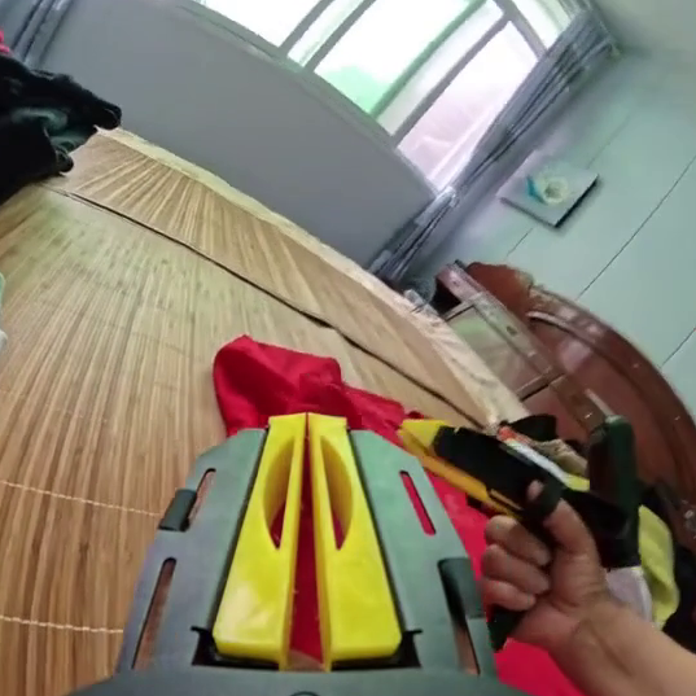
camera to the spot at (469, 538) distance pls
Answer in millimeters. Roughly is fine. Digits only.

425

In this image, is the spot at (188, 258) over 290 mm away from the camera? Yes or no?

Yes

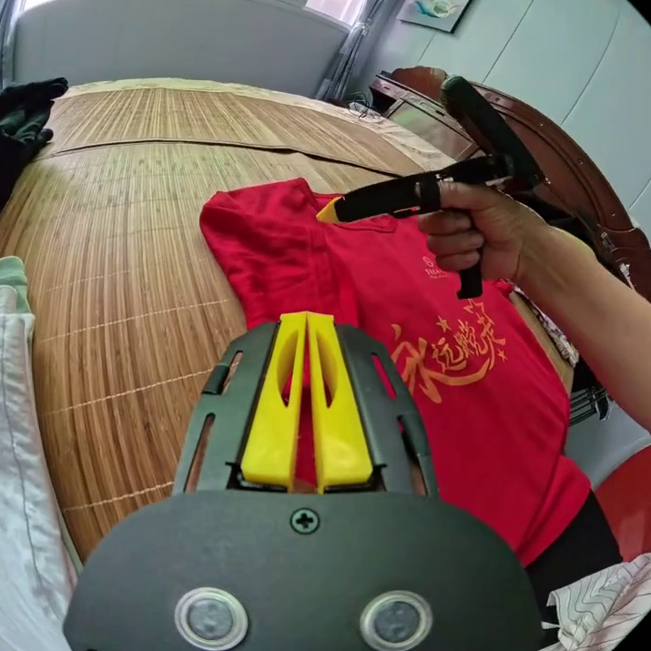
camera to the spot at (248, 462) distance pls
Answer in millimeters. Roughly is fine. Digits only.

62

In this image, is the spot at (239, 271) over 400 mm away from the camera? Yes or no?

No

